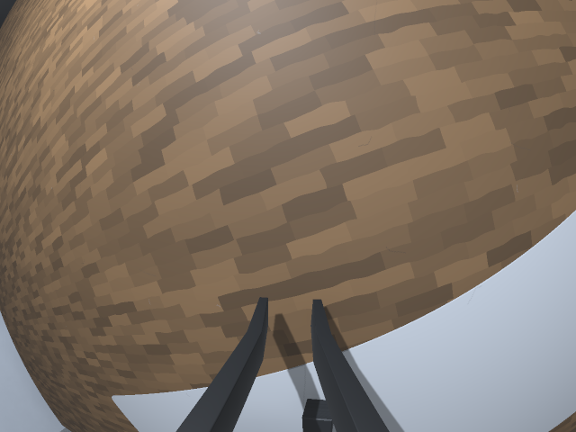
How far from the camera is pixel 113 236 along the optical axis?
0.167 m

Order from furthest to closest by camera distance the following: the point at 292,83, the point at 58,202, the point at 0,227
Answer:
the point at 0,227, the point at 58,202, the point at 292,83

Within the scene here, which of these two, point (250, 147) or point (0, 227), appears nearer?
point (250, 147)

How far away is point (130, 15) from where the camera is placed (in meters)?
0.144

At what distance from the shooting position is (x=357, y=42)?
0.113 m

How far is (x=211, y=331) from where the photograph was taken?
0.506ft

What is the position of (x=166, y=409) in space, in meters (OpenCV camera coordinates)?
(-0.115, 0.184, 0.182)

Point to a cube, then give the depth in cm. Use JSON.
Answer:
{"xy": [317, 417], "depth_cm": 12.4}

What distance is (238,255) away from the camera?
14.2 centimetres

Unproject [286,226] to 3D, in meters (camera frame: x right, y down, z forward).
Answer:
(-0.001, 0.005, 0.133)

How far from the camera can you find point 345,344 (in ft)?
0.438

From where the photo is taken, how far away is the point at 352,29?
112mm

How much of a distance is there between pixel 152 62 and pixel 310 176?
0.136m

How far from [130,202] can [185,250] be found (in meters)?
0.056

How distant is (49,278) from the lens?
0.691 feet

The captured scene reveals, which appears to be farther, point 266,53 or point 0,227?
point 0,227

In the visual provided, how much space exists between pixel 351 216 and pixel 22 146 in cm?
39.8

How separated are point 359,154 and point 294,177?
3.4 centimetres
